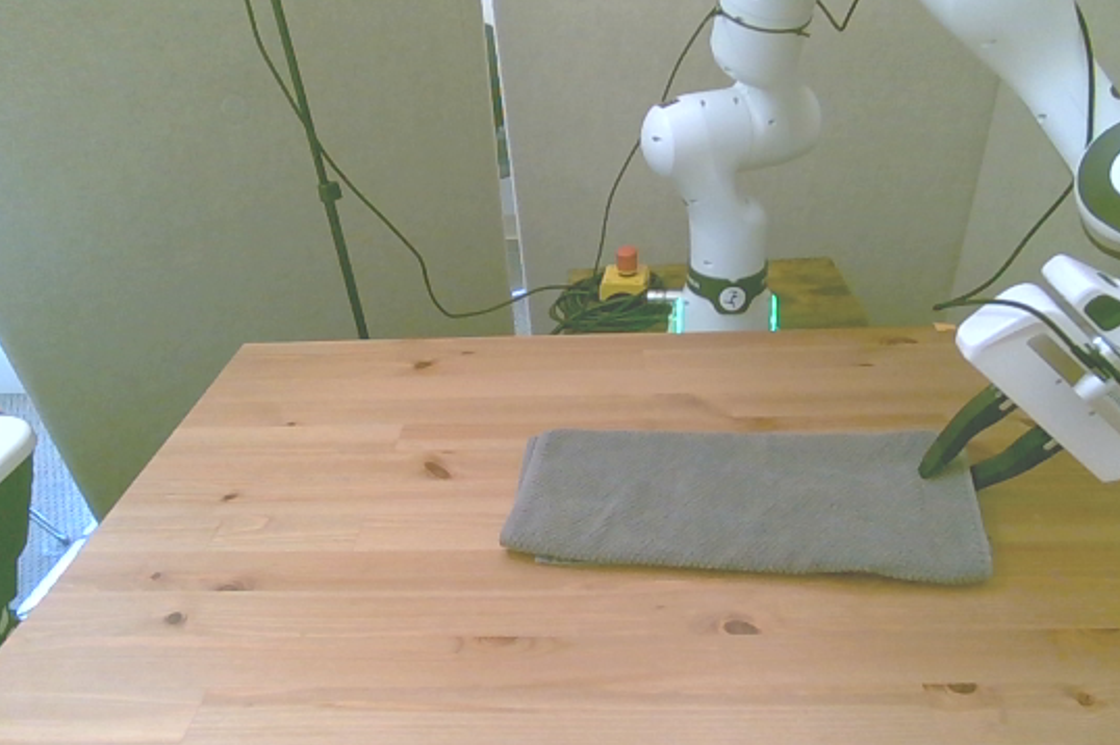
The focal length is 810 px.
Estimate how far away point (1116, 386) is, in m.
0.638
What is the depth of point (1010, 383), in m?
0.644
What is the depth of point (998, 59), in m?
0.711
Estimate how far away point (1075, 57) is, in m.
0.703
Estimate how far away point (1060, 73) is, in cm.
71.1
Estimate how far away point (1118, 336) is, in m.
0.597
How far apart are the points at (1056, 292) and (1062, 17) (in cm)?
25.3
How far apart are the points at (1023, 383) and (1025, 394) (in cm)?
1.0
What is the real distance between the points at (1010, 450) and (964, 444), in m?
0.049
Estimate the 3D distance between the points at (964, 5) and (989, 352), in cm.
28.9
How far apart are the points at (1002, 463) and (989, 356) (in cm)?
11.8
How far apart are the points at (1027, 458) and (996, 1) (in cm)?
37.6
